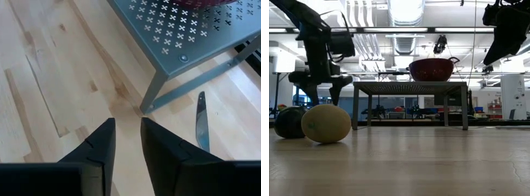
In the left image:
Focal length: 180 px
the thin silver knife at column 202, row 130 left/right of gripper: right
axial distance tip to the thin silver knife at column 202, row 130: 5.8 inches
